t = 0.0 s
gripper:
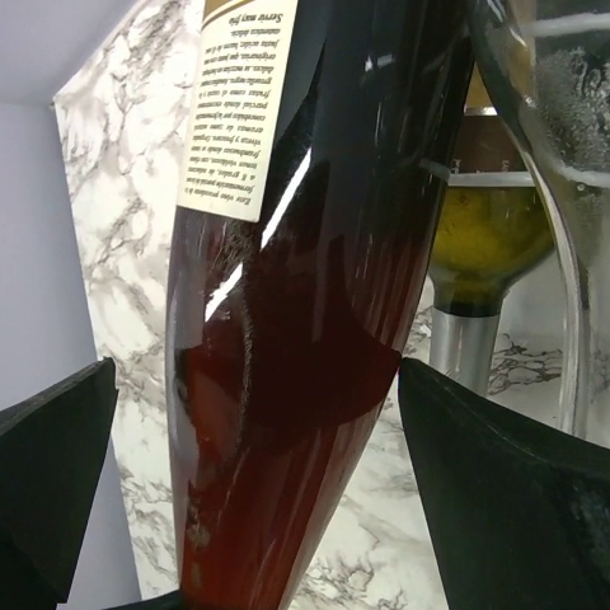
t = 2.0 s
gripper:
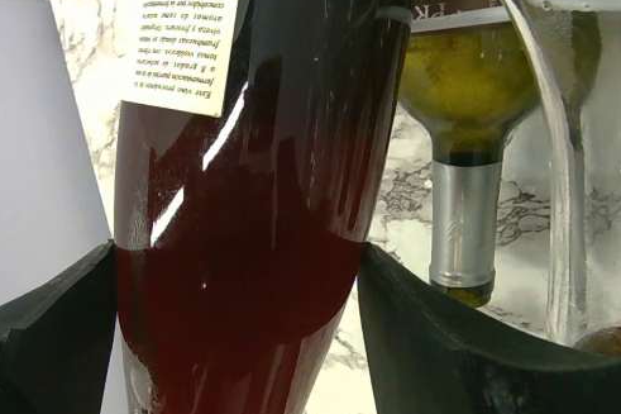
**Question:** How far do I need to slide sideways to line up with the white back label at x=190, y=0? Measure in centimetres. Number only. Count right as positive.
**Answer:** -0.9

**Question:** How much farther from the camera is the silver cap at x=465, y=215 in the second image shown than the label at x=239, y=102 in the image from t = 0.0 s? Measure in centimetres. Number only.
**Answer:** 10.2

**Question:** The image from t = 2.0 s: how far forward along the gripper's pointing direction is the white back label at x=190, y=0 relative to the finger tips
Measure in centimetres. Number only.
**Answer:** 1.6

